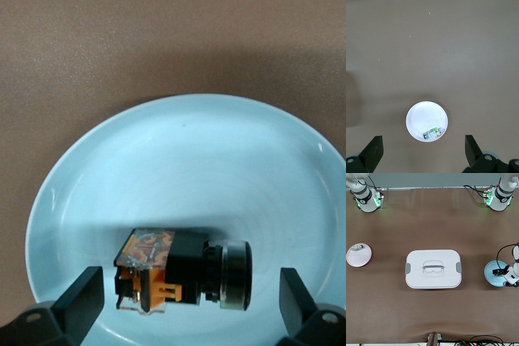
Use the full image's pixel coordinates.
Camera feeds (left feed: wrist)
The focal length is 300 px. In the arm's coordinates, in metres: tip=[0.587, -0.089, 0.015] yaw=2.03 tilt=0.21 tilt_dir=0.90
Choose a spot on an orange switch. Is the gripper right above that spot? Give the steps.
Orange switch: pixel (181, 269)
Where the gripper would land: (191, 284)
Error right in the picture: about -0.005 m
Error up in the picture: about 0.019 m
Picture right, in the arm's axes = (cos(yaw), sin(yaw)) = (cos(2.03), sin(2.03)) = (-0.443, 0.896)
Picture up, in the arm's axes = (-sin(yaw), cos(yaw)) = (-0.896, -0.443)
Move = error right * picture right + error up * picture up = -0.005 * (-0.443, 0.896) + 0.019 * (-0.896, -0.443) = (-0.015, -0.013) m
Target = tip + move = (0.587, -0.089) + (-0.015, -0.013) = (0.572, -0.102) m
Length of the move = sqrt((-0.015)^2 + (-0.013)^2) = 0.01985 m
Lined up (within 0.02 m)? 0.01985 < 0.02, so yes
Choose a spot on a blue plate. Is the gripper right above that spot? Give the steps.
Blue plate: pixel (192, 160)
Where the gripper would land: (191, 284)
Error right in the picture: about 0.004 m
Error up in the picture: about 0.066 m
Picture right, in the arm's axes = (cos(yaw), sin(yaw)) = (cos(2.03), sin(2.03)) = (-0.443, 0.896)
Picture up, in the arm's axes = (-sin(yaw), cos(yaw)) = (-0.896, -0.443)
Move = error right * picture right + error up * picture up = 0.004 * (-0.443, 0.896) + 0.066 * (-0.896, -0.443) = (-0.061, -0.026) m
Target = tip + move = (0.587, -0.089) + (-0.061, -0.026) = (0.526, -0.115) m
Length of the move = sqrt((-0.061)^2 + (-0.026)^2) = 0.066 m
Lined up (within 0.02 m)? 0.066 >= 0.02, so no
